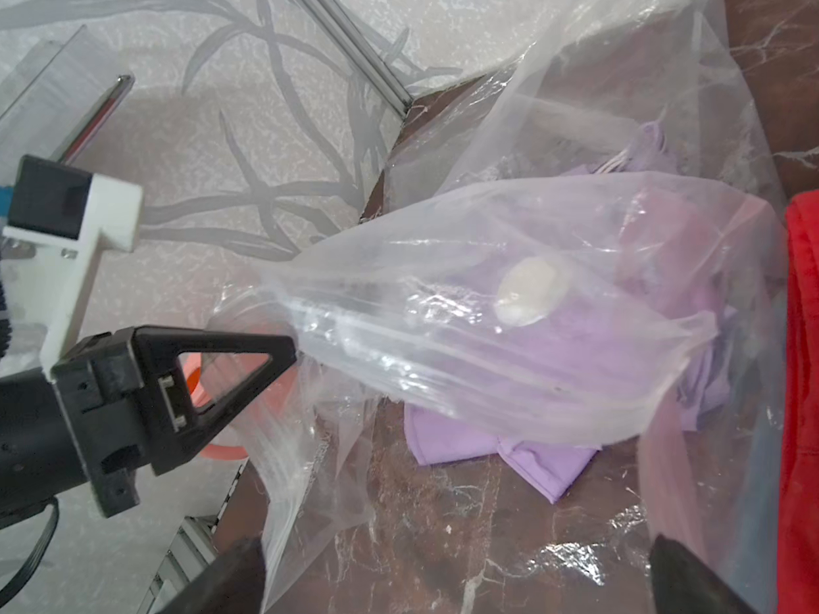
**Question:** Where's the lilac cloth at x=441, y=441 relative to the claw, left or right?
**Answer:** left

**Question:** How far ahead of your fingertips is the lilac cloth at x=441, y=441, counting only the way the gripper faces in centimetres?
**Answer:** 23.8

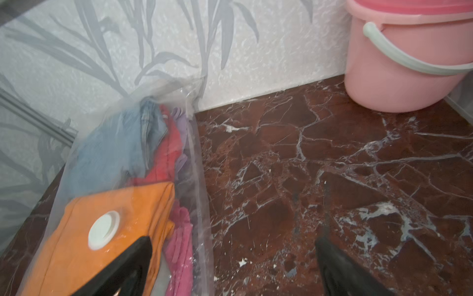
**Question:** Where's the pink cloth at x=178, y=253 relative to the claw, left or right?
**Answer:** left

**Question:** How far ahead of your fingertips is the pink cloth, counting only the way the gripper faces in centimetres?
**Answer:** 12.1

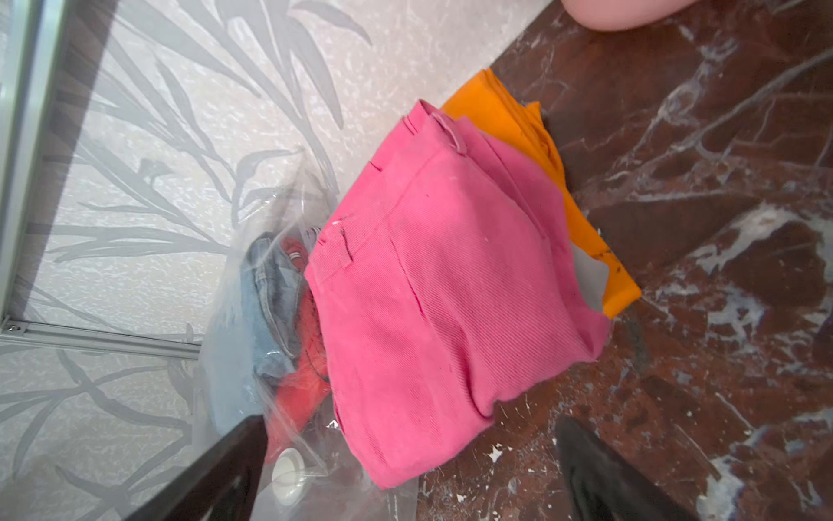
**Question:** Where's the pink cloth at x=455, y=313 relative to the claw, left or right?
**Answer:** right

**Question:** How far ahead of your fingertips is the pink cloth at x=455, y=313, counting only the way the gripper faces in centimetres?
**Answer:** 8.4

